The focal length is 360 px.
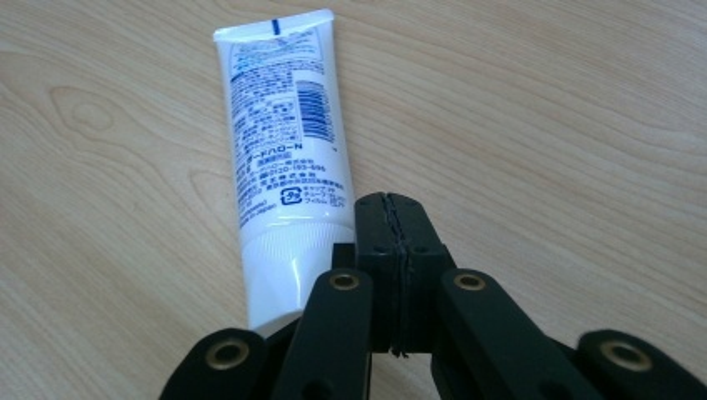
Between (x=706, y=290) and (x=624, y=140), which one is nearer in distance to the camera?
(x=706, y=290)

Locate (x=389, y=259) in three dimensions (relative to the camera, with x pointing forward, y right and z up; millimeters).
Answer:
(79, 8, -13)

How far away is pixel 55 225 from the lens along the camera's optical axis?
0.151m

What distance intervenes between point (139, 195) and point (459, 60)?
0.161 m

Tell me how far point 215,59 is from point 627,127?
0.198 metres

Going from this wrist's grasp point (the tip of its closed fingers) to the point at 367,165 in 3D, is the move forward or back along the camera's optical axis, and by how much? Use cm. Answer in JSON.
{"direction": "forward", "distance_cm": 4.3}

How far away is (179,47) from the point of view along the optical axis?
192 mm

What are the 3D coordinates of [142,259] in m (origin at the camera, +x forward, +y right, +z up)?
(0.143, -0.083, -0.023)

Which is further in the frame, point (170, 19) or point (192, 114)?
point (170, 19)

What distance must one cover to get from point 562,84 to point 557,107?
14 millimetres

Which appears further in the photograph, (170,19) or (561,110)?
(170,19)

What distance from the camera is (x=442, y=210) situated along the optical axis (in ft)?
0.477

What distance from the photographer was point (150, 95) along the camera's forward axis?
179mm

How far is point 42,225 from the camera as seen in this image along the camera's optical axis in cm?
15.2

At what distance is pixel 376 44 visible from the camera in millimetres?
185

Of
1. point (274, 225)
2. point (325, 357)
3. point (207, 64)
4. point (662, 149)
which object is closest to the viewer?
point (325, 357)

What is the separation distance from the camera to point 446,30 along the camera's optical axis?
0.613 ft

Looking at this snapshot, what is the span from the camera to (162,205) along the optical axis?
15.3cm

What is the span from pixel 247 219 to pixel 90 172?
88mm

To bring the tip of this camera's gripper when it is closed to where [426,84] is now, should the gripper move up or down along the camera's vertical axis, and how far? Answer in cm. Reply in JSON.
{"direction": "up", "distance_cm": 6.4}

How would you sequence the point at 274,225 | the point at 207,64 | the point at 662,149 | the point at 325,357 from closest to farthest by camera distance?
the point at 325,357, the point at 274,225, the point at 662,149, the point at 207,64

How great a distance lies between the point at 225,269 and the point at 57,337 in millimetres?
65

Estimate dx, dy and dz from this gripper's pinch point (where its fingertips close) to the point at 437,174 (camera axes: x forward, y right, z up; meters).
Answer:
(0.040, 0.027, 0.020)

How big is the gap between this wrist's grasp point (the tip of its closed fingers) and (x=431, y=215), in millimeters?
39

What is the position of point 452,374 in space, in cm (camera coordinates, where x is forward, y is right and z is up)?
(6.7, 1.9, -3.2)

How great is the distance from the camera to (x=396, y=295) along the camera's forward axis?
0.265 ft

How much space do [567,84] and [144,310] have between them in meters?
0.206
